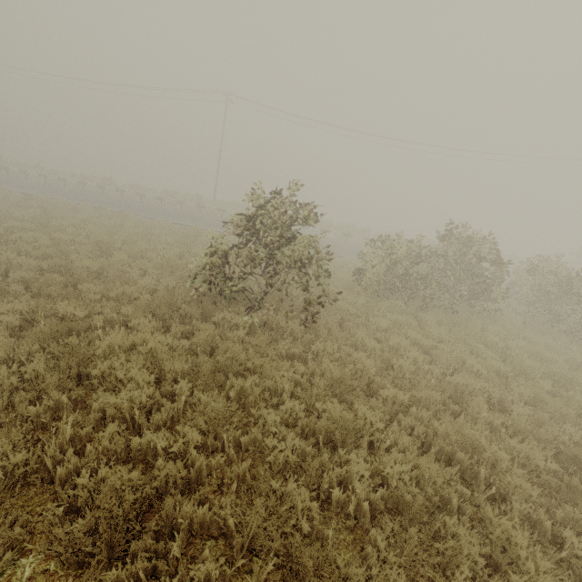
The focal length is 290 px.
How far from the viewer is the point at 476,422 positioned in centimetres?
573

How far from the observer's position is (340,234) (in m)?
27.1

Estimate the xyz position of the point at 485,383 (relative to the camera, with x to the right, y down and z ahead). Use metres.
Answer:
(4.31, 2.05, 6.46)

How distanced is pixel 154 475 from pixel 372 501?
8.93 feet

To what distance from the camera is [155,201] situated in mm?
30312

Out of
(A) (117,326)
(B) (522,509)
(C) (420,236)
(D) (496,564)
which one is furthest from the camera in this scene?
(C) (420,236)

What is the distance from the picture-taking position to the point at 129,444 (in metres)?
3.72

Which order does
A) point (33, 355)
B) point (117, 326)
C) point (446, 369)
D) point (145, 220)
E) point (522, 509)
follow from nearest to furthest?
1. point (522, 509)
2. point (33, 355)
3. point (117, 326)
4. point (446, 369)
5. point (145, 220)

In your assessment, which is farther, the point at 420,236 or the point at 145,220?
the point at 145,220

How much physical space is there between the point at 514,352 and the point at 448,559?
766 centimetres

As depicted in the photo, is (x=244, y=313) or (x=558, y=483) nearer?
(x=558, y=483)

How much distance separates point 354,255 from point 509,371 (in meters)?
13.8

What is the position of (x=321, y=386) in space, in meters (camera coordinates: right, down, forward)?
(0.54, 1.70, 5.16)

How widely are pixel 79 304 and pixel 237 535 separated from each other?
5.82 meters

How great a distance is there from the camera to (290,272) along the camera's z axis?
7.65 m

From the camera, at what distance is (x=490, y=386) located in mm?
6418

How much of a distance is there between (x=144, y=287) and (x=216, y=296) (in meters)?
2.14

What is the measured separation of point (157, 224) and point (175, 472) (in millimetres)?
17418

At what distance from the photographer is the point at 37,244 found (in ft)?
33.8

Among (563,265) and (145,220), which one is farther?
(145,220)

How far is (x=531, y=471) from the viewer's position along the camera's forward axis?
483cm

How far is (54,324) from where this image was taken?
5895 mm

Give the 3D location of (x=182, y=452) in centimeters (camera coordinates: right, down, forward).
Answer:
(-145, 216, 389)
